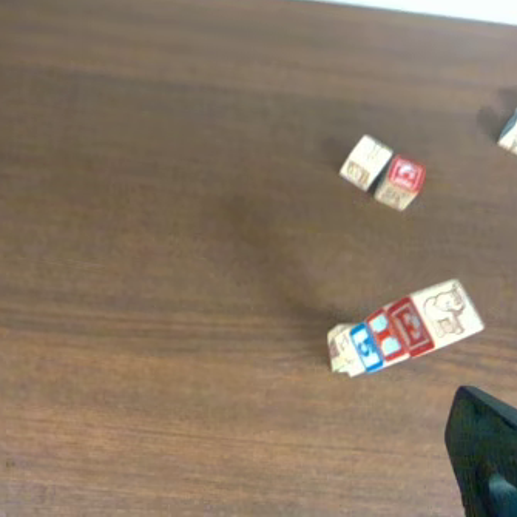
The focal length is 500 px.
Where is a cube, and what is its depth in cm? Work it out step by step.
Position in the image: (397, 192)
Edges: (390, 205), (412, 162)
Span in pixels = √((412 - 390)² + (205 - 162)²) = 48 px
Physical span ≈ 4.2 cm
Distance = focal length · physical span / span in pixels = 500 · 4.2 / 48 = 43.8 cm
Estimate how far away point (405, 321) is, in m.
0.275
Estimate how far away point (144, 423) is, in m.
0.366
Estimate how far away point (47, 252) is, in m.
0.417
